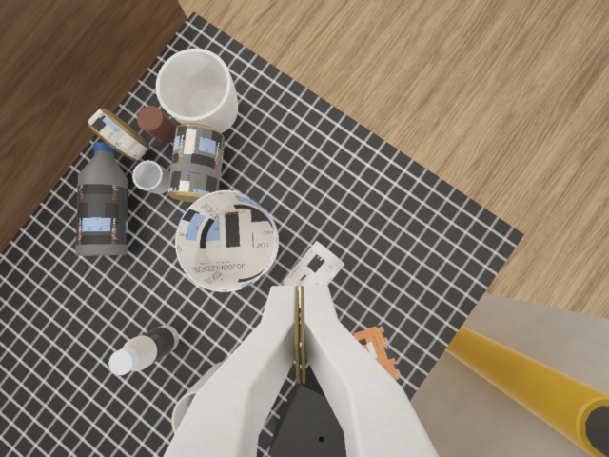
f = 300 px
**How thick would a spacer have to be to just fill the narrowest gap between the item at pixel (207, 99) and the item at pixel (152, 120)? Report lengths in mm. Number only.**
11

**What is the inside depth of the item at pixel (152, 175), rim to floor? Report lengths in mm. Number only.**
33

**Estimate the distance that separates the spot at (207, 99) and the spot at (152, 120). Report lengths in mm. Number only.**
104

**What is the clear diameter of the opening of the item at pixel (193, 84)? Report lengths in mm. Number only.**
103

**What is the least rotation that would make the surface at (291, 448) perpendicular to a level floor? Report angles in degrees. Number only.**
90

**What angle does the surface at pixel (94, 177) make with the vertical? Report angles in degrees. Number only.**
74

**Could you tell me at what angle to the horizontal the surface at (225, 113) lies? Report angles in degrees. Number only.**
85

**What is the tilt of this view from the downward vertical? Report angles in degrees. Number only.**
6

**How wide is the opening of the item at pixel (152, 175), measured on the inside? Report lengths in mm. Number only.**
42

